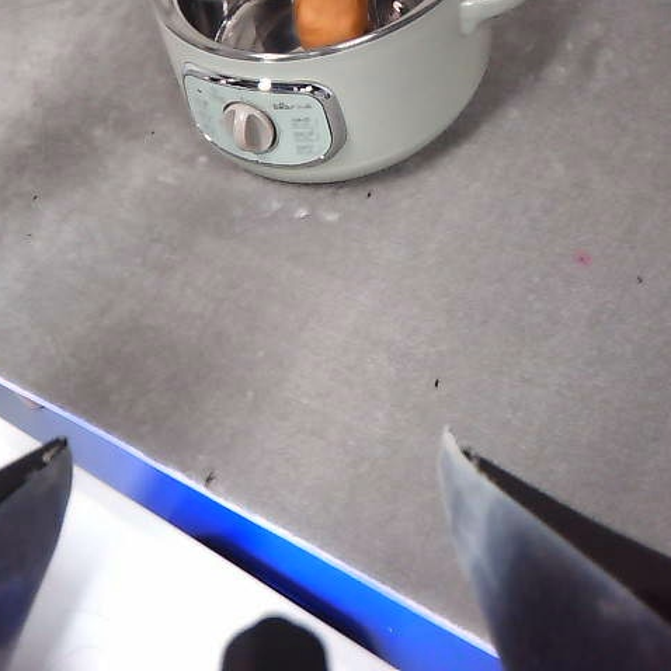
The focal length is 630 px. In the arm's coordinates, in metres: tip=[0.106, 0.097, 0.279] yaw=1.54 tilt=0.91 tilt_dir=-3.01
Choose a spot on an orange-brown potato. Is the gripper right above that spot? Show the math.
Orange-brown potato: pixel (331, 18)
Spot straight below the gripper: (357, 606)
Gap right in the image ≈ 0.013 m, ignoring height (the point only appears left of the landing spot because of the viewpoint)
Gap up in the image ≈ 0.390 m
Image right, in the arm's axes = (cos(yaw), sin(yaw)) = (cos(1.54), sin(1.54)) = (0.031, 1.000)
Image up, in the arm's axes = (-sin(yaw), cos(yaw)) = (-1.000, 0.031)
Move = gap right × image right + gap up × image up = 0.013 × (0.031, 1.000) + 0.390 × (-1.000, 0.031) = (-0.390, 0.025) m
Goal = tip + move = (0.106, 0.097) + (-0.390, 0.025) = (-0.284, 0.122) m
Length of the move = √((-0.390)² + 0.025²) = 0.391 m
Lined up (within 0.02 m)? 0.391 ≥ 0.02, so no
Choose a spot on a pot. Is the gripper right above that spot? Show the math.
Pot: pixel (368, 110)
Spot straight below the gripper: (357, 606)
Gap right in the image ≈ 0.033 m
Gap up in the image ≈ 0.293 m
Image right, in the arm's axes = (cos(yaw), sin(yaw)) = (cos(1.54), sin(1.54)) = (0.031, 1.000)
Image up, in the arm's axes = (-sin(yaw), cos(yaw)) = (-1.000, 0.031)
Move = gap right × image right + gap up × image up = 0.033 × (0.031, 1.000) + 0.293 × (-1.000, 0.031) = (-0.292, 0.042) m
Goal = tip + move = (0.106, 0.097) + (-0.292, 0.042) = (-0.186, 0.139) m
Length of the move = √((-0.292)² + 0.042²) = 0.295 m
Lined up (within 0.02 m)? 0.295 ≥ 0.02, so no
